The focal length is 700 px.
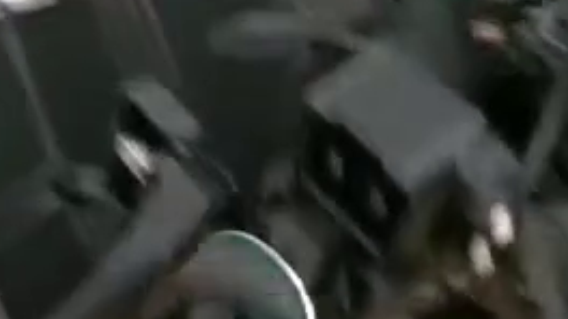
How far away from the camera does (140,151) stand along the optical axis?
9.73 inches

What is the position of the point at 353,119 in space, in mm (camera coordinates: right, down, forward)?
(21, -12, 226)

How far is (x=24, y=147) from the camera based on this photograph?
88.71 inches

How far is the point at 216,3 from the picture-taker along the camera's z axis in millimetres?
3538

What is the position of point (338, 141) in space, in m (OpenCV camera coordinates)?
(0.017, -0.005, 0.230)

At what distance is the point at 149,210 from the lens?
0.765ft

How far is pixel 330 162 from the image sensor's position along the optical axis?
231 mm

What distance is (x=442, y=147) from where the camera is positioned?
0.231m

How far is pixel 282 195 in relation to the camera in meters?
0.238

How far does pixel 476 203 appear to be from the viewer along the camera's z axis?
9.86 inches

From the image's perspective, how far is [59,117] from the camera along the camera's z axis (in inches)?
95.16
